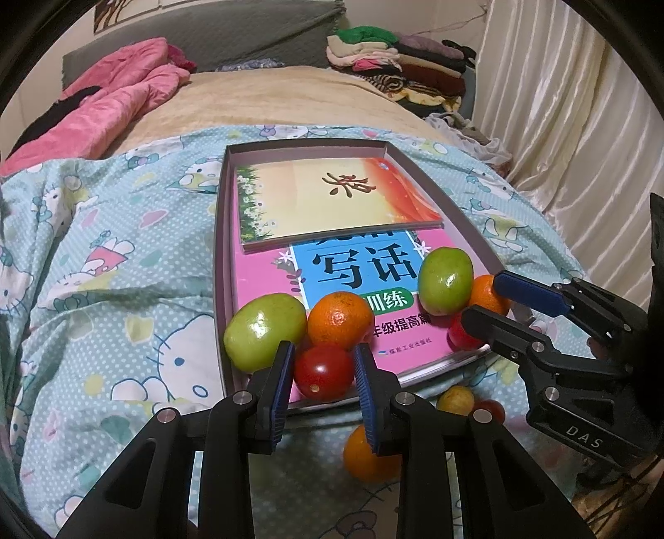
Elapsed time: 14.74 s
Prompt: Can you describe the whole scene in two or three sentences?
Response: A bed with a light blue cartoon-print cover fills most of the view, with pink fabric on the left and a pale curtain on the right. A shallow tray holding books and several round fruits sits in the middle of the bed. Black gripper arms extend in from the bottom and the right.

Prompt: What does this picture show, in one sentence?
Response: Black robot grippers reach toward a shallow tray of books and colourful fruit on a bed with a cartoon-print cover.

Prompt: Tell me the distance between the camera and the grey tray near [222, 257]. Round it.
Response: roughly 0.18 m

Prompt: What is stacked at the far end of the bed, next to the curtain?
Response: A pile of folded clothes or fabrics

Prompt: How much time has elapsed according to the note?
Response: 14.74 s

